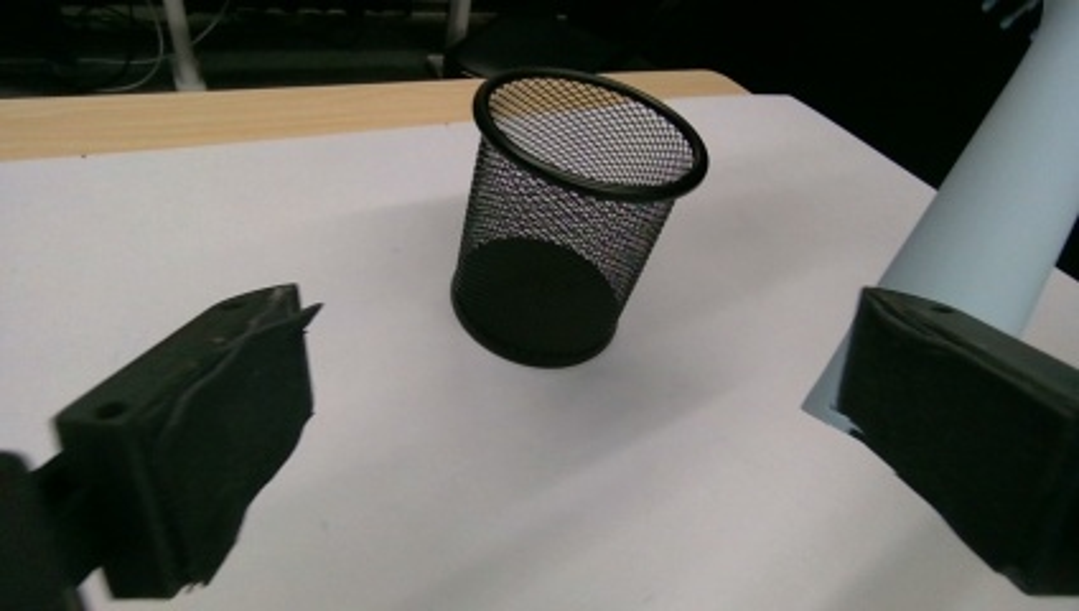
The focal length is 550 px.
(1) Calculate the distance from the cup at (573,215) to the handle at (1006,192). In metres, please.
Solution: That's roughly 0.11 metres.
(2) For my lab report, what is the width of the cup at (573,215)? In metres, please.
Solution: Something like 0.07 metres.
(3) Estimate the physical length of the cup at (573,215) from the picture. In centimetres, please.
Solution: It measures roughly 13 centimetres.
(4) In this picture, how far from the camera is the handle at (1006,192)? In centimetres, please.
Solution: It's about 12 centimetres away.
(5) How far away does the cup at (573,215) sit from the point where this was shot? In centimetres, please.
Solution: It's 19 centimetres away.
